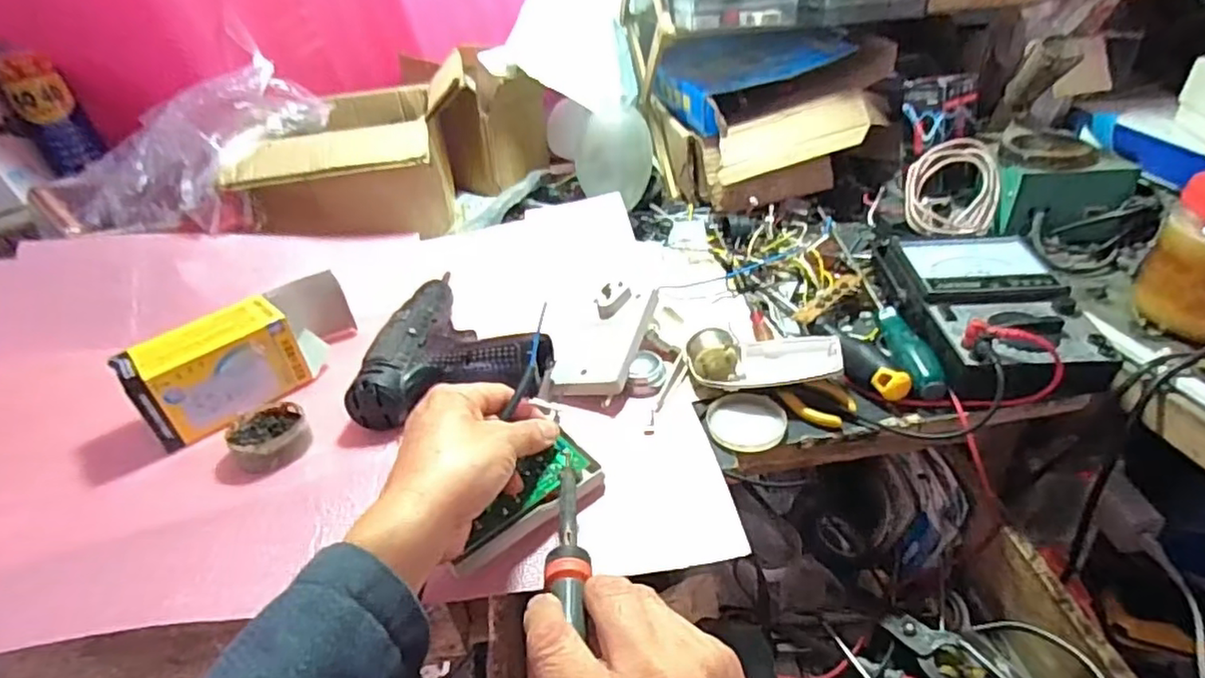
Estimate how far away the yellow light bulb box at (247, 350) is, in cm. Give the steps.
Opposite edges: (134, 405), (346, 298)
Actual size ≈ 20.3 cm
Size in the image = √((346 - 134)² + (405 - 298)²) = 237 px
Focal length ≈ 640 px
Depth = focal length × actual size / size in the image = 640 × 20.3 / 237 = 54.8 cm
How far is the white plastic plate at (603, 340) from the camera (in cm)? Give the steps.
Opposite edges: (657, 289), (553, 394)
Actual size ≈ 12.0 cm
Size in the image = √((657 - 553)² + (394 - 289)²) = 148 px
Depth = focal length × actual size / size in the image = 640 × 12.0 / 148 = 51.9 cm
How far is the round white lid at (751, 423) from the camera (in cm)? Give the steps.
Opposite edges: (703, 422), (788, 422)
Actual size ≈ 6.2 cm
Size in the image = 788 - 703 = 85 px
Depth = focal length × actual size / size in the image = 640 × 6.2 / 85 = 46.7 cm
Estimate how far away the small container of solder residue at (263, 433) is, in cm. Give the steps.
Opposite edges: (230, 454), (309, 422)
Actual size ≈ 6.5 cm
Size in the image = √((309 - 230)² + (454 - 422)²) = 85 px
Depth = focal length × actual size / size in the image = 640 × 6.5 / 85 = 48.9 cm
